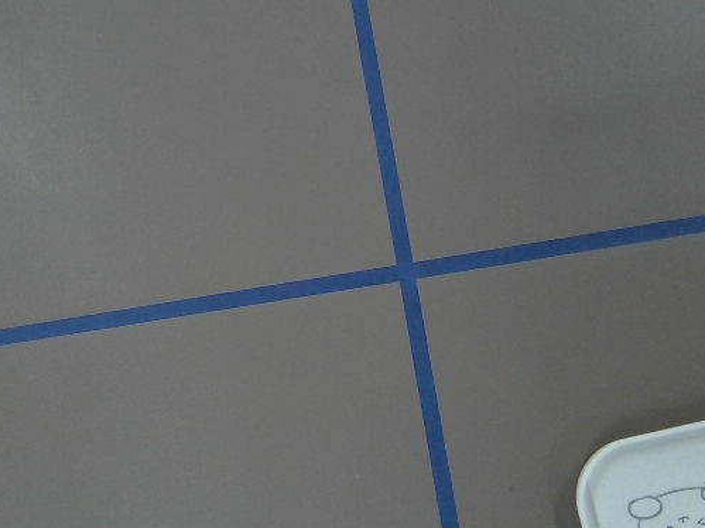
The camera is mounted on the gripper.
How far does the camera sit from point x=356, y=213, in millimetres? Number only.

394

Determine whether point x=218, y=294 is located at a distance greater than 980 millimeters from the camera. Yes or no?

no

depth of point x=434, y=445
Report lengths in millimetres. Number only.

379

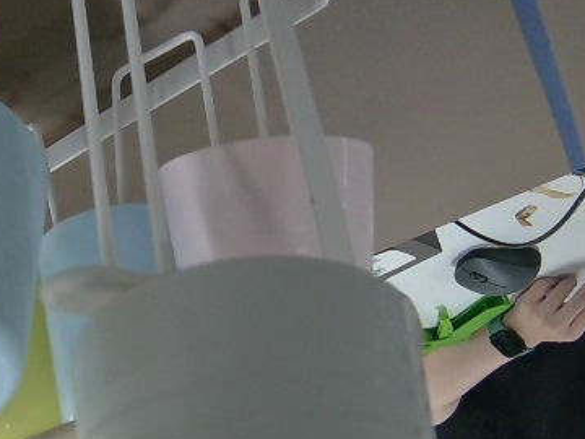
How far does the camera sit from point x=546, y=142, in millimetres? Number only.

471

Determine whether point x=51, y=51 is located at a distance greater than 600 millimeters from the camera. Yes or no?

no

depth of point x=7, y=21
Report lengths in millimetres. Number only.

290

